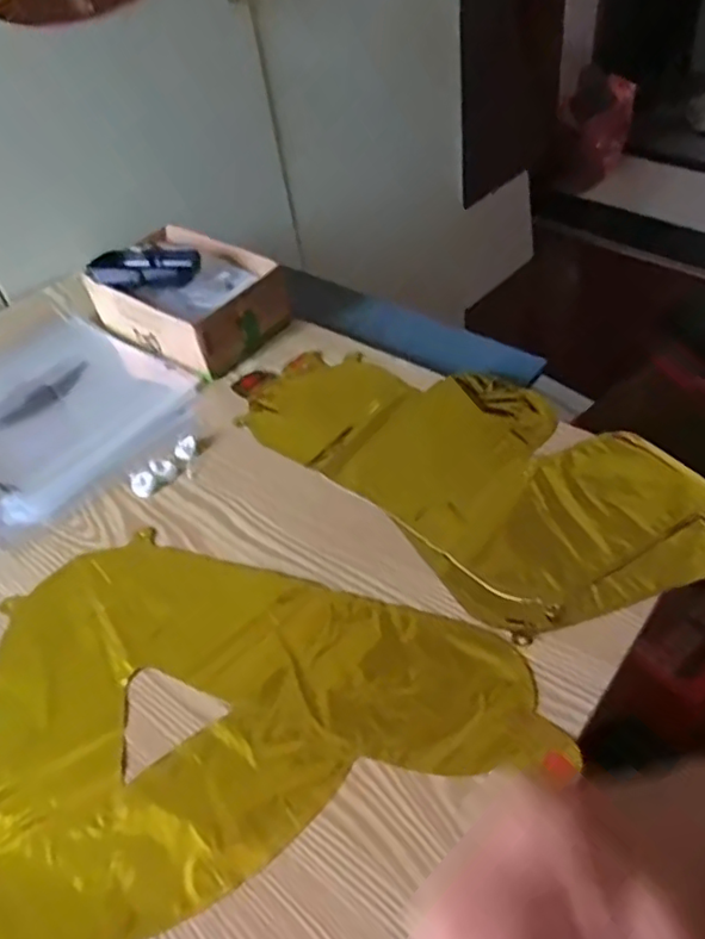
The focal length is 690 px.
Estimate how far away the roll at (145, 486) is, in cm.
59.3
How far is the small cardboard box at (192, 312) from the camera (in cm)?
73.3
